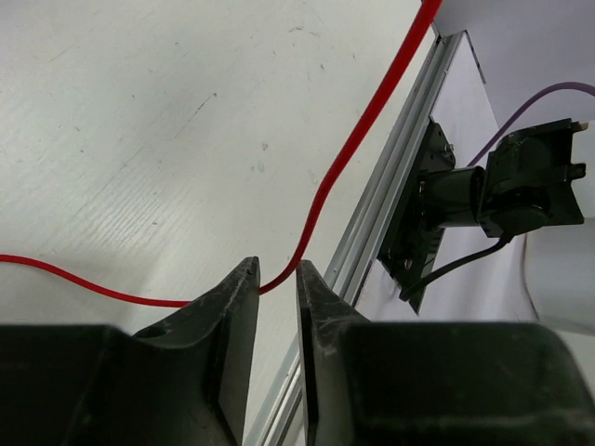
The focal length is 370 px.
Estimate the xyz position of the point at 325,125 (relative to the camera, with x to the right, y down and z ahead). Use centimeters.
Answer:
(2.9, -8.4, 30.4)

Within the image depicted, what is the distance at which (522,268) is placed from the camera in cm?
71.0

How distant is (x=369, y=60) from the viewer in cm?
35.4

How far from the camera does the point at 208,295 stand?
0.348 ft

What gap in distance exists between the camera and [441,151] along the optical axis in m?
0.444

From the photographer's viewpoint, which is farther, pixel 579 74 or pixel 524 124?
pixel 524 124

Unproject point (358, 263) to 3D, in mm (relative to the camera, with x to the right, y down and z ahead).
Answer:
(62, 34, 334)

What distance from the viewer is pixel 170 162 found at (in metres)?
0.206

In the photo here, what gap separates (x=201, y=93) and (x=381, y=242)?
217mm

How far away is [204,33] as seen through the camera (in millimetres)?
225

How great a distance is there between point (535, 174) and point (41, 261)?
1.121 ft

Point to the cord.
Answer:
(363, 130)

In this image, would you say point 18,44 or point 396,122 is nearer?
point 18,44

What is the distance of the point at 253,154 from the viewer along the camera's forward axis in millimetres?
248

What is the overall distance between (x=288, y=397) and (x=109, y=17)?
261 mm

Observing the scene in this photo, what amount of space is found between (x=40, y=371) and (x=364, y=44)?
380mm

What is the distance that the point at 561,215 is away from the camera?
29.9 cm

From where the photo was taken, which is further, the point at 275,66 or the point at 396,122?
the point at 396,122
